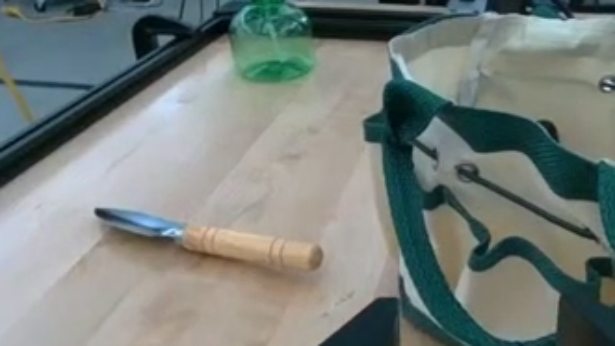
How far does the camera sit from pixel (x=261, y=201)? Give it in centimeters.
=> 44.1 cm
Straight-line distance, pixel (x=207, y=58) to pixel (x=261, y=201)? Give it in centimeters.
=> 34.0 cm
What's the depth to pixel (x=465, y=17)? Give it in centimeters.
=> 29.4 cm
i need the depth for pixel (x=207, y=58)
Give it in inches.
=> 28.9 in
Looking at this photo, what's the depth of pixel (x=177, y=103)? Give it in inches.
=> 24.3 in
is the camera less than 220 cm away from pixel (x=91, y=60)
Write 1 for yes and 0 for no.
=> 0
